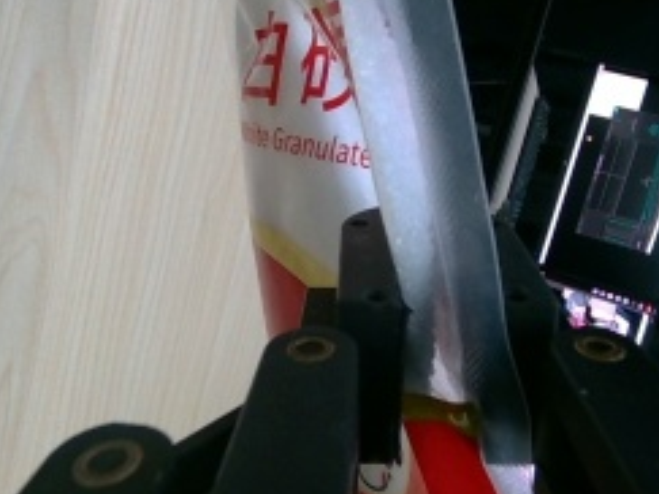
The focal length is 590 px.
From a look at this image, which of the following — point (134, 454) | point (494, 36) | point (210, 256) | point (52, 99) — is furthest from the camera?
point (494, 36)

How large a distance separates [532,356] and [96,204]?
321mm

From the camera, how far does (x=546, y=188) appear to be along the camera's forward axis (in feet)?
5.130

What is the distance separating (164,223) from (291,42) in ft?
0.982

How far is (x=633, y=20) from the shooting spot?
1456 millimetres

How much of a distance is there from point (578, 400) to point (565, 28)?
164.3cm

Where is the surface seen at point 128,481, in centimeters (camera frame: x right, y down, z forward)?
(-1.8, 2.1, 5.5)

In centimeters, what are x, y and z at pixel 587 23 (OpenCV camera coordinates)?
(67.6, -58.6, 147.1)

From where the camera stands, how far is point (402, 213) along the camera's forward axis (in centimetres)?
8.2

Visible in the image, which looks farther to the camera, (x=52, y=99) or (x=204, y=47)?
(x=204, y=47)

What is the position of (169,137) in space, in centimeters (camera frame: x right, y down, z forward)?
(-10.4, -7.2, 39.2)

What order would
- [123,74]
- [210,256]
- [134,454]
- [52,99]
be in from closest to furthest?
[134,454] < [52,99] < [123,74] < [210,256]

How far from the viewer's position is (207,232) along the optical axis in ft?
1.549

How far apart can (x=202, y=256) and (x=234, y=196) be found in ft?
0.185

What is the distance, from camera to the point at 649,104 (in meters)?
1.414

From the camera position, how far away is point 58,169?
319mm

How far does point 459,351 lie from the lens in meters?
0.081

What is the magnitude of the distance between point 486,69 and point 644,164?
58.8cm

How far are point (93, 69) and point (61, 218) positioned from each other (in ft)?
0.271

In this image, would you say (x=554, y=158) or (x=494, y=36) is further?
(x=494, y=36)

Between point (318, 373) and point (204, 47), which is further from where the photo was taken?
point (204, 47)

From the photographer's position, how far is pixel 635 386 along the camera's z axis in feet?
0.201

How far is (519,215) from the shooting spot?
1615 millimetres
